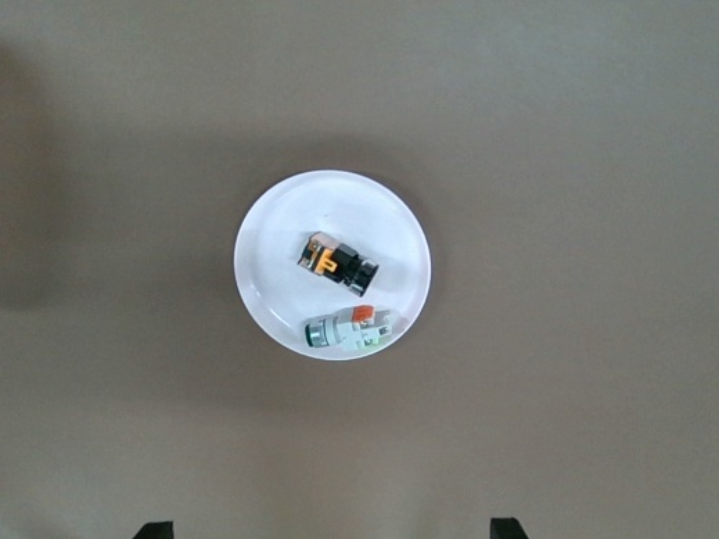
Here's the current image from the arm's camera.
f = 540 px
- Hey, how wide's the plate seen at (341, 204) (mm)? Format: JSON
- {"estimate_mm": 183}
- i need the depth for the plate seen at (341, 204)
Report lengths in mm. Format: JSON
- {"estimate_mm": 484}
